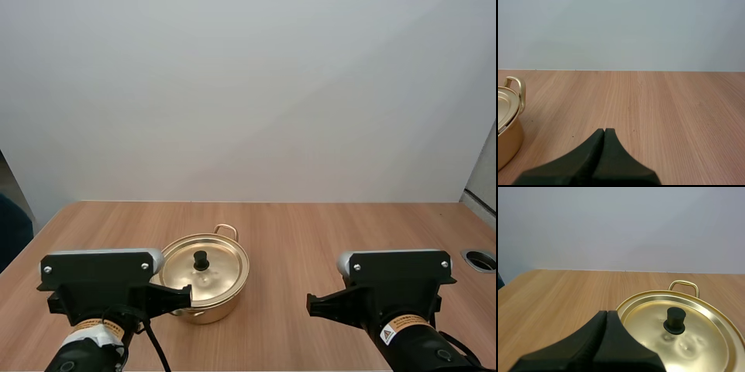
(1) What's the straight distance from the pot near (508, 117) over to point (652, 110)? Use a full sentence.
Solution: Going straight from the pot near (508, 117) to point (652, 110) covers 0.258 meters.
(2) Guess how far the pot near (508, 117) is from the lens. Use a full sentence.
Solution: The image puts the pot near (508, 117) at a depth of 0.212 meters.
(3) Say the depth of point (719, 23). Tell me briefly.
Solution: Along the camera's viewing axis, point (719, 23) is 0.401 meters out.
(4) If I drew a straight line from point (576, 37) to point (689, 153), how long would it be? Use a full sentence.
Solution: The actual distance between point (576, 37) and point (689, 153) is close to 0.411 meters.
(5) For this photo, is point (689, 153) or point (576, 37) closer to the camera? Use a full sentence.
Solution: Of point (576, 37) and point (689, 153), the one nearer the lens is point (689, 153).
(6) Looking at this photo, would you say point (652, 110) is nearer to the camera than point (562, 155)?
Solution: No
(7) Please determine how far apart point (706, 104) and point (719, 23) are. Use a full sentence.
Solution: Measured in 3D, the distance from point (706, 104) to point (719, 23) is 0.233 meters.
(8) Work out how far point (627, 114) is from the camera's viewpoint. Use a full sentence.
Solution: Relative to the camera, point (627, 114) sits at a depth of 0.318 meters.
